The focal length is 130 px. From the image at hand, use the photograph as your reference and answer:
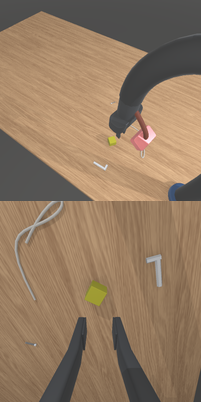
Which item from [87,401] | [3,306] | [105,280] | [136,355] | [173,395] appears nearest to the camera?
[105,280]

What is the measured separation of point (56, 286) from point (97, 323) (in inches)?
4.45

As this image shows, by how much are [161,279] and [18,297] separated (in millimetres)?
265

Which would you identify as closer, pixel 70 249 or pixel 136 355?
pixel 70 249

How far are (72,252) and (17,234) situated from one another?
86 mm

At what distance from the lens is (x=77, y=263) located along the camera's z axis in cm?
22.1

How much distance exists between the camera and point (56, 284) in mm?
240

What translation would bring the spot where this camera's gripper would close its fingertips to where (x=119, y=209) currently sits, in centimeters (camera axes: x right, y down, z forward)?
(2.7, -14.5, 8.0)

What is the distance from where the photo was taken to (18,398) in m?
0.45

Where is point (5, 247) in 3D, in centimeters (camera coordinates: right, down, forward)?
(-15.1, -8.6, 21.0)

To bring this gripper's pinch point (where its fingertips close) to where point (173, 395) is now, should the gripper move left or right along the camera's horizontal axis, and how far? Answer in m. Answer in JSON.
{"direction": "right", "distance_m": 0.233}

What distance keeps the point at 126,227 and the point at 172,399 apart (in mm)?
531

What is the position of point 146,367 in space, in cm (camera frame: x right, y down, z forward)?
(12.1, 17.7, 35.3)

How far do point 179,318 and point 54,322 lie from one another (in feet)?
0.86

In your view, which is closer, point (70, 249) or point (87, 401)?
point (70, 249)

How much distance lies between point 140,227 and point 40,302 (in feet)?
0.71

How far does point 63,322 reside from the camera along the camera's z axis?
0.28 metres

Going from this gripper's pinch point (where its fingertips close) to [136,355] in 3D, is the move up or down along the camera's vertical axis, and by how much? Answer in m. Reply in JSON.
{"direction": "down", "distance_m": 0.117}

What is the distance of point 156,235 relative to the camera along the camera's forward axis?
0.20m

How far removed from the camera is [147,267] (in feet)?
0.73

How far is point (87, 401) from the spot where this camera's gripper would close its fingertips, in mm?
478

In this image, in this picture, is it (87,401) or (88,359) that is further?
(87,401)

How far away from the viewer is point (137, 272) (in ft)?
0.74

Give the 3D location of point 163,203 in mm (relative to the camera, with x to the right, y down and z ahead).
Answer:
(84, -132, 178)

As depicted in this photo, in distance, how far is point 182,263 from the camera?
0.712 feet

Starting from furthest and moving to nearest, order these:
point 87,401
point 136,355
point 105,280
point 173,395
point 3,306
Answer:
point 87,401 → point 173,395 → point 136,355 → point 3,306 → point 105,280

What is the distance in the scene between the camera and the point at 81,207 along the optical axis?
7.19 inches
